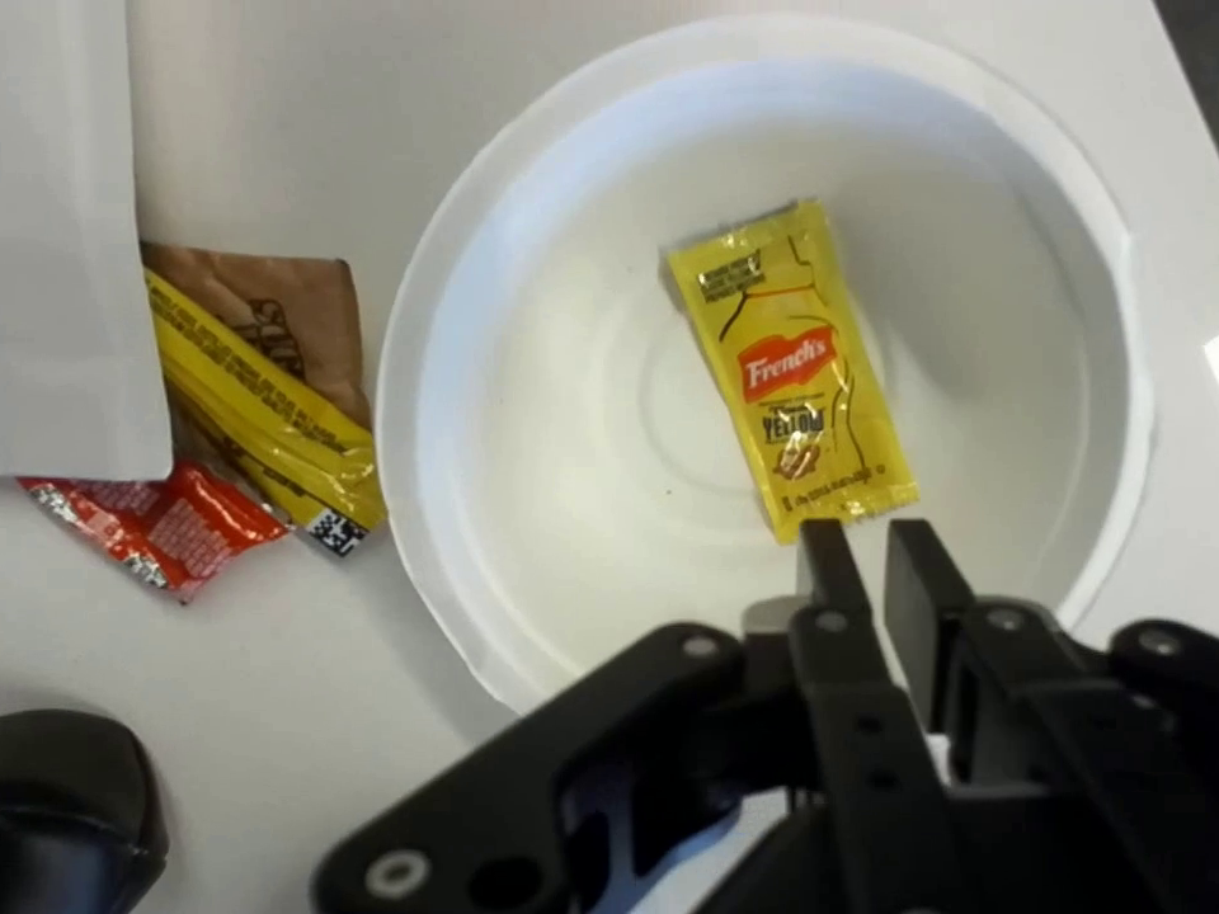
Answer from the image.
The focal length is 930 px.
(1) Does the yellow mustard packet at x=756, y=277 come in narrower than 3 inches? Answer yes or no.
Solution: Yes.
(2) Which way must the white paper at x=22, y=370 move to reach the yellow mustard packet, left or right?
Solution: right
